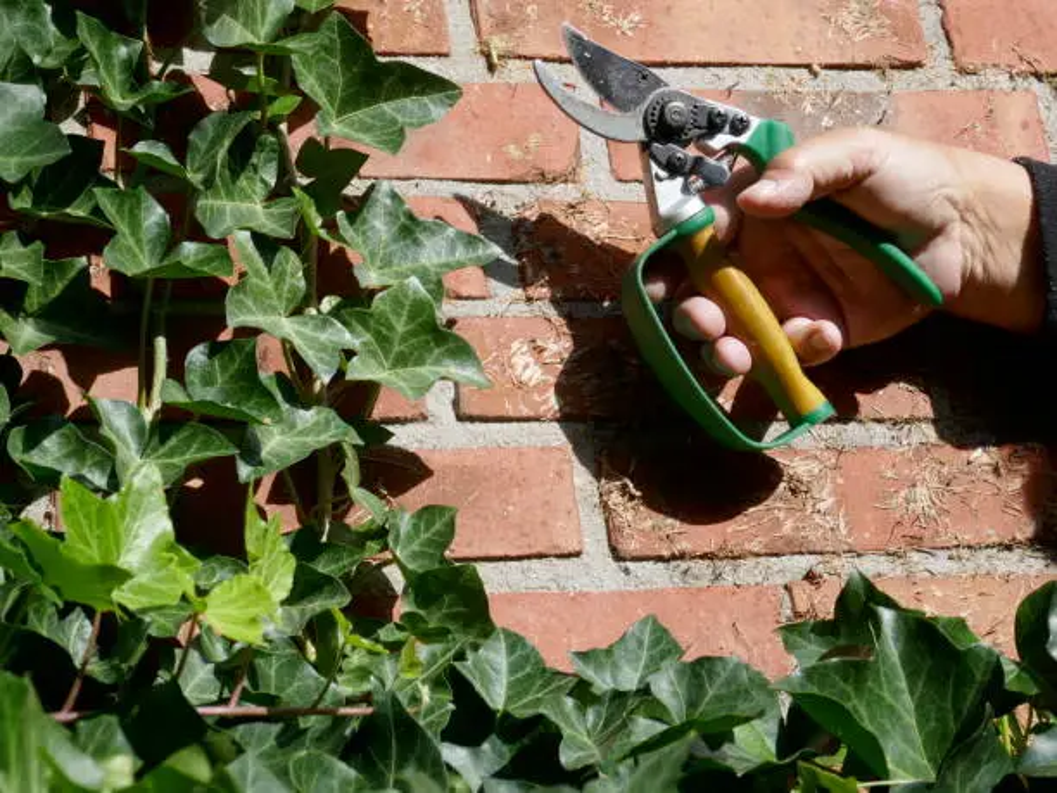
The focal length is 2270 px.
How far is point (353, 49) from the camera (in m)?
0.998
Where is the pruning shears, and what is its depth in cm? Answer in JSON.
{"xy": [696, 228], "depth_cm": 104.8}
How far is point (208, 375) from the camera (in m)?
0.947
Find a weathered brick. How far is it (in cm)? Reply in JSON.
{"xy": [817, 500], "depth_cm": 106.1}
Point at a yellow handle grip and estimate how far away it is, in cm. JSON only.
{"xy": [752, 325], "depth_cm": 105.2}
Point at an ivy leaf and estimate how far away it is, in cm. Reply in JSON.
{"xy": [898, 695], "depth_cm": 82.7}
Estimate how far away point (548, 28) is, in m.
1.102
